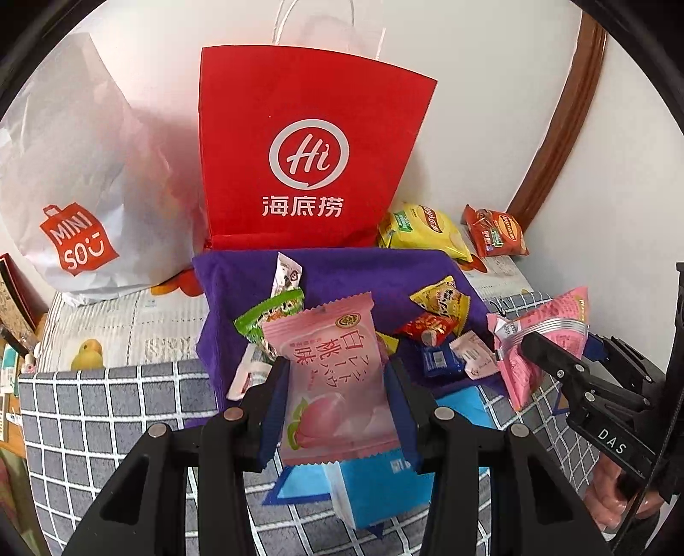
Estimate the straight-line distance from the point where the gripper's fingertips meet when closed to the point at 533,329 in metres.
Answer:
0.135

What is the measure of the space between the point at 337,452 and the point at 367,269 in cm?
28.6

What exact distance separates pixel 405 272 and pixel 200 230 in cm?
29.4

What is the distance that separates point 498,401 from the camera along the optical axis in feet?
0.914

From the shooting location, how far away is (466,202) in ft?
1.698

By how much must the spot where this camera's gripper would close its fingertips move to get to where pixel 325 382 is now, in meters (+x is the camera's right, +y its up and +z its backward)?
(-0.005, 0.000, 0.027)

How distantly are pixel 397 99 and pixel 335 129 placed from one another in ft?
0.238

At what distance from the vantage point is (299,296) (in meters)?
0.253

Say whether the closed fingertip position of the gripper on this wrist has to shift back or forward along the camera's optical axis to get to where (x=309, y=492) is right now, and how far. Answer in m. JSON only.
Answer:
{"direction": "forward", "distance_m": 0.055}

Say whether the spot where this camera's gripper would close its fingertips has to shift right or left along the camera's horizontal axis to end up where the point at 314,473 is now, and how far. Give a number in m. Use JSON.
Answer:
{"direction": "left", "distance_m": 0.021}

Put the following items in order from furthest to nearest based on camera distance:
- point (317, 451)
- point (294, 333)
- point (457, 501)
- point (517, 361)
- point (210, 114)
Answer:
1. point (210, 114)
2. point (517, 361)
3. point (294, 333)
4. point (317, 451)
5. point (457, 501)

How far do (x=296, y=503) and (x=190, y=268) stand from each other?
305 millimetres

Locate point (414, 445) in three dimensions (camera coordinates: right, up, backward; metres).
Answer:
(0.022, -0.043, -0.066)

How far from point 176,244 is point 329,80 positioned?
0.247 meters

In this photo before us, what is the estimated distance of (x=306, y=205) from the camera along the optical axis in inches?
11.57

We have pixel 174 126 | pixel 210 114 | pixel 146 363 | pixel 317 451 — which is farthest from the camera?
pixel 174 126

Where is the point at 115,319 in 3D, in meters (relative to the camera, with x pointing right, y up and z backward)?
(-0.277, -0.027, -0.239)

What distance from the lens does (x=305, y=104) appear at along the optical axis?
19.6 cm

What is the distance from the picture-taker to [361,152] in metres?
0.252

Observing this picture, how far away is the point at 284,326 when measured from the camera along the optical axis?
0.390 feet

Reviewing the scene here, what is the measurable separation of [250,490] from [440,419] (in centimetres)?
20.1

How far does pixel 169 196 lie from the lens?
237 mm

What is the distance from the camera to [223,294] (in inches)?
10.29

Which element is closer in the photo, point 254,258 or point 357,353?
point 357,353

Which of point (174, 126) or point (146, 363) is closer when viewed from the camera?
point (146, 363)

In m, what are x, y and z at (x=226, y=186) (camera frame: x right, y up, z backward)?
(-0.119, 0.118, -0.245)

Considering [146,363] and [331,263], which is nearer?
[146,363]
